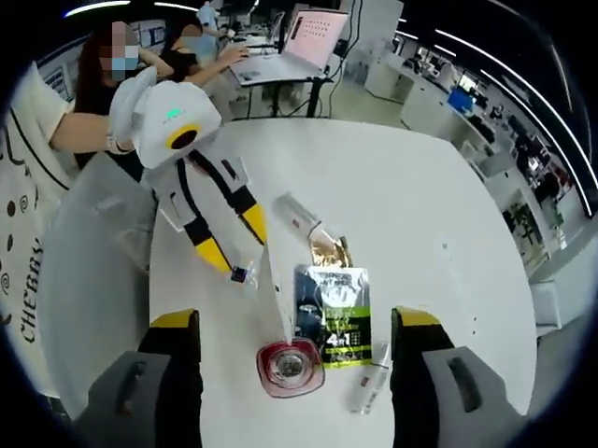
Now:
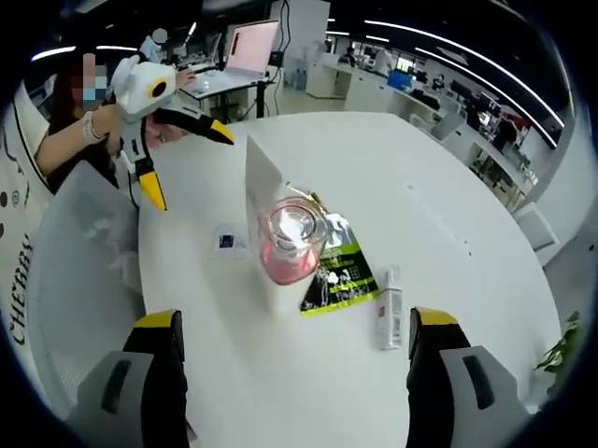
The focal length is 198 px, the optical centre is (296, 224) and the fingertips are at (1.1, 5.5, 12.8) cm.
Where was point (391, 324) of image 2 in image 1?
[367, 395]
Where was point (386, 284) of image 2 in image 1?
[379, 359]
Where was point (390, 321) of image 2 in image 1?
[368, 393]
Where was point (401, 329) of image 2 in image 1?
[374, 401]
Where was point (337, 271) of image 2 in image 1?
[339, 333]
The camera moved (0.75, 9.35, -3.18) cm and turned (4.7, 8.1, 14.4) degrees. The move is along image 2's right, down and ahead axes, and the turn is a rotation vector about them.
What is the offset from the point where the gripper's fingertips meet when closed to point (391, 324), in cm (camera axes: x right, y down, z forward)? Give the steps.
In image 1: (367, 395)
Lens distortion: too large to triangulate
Estimated depth ≈ 20.6 cm
Right of the camera ≈ 12.0 cm
Down from the camera ≈ 12.6 cm
Offset = (right, down, depth) - fingertips = (12.0, 12.6, 20.6) - (1.1, 5.5, 12.8) = (10.9, 7.1, 7.8) cm
If I closed now, would that point be between the fingertips? no
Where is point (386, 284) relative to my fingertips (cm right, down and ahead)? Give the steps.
In image 1: (379, 359)
Lens distortion: too large to triangulate
Estimated depth ≈ 25.0 cm
Right of the camera ≈ 12.7 cm
Down from the camera ≈ 8.4 cm
Offset = (right, down, depth) - fingertips = (12.7, 8.4, 25.0) - (1.1, 5.5, 12.8) = (11.6, 2.9, 12.2) cm
If I closed now, would that point be between the fingertips? no
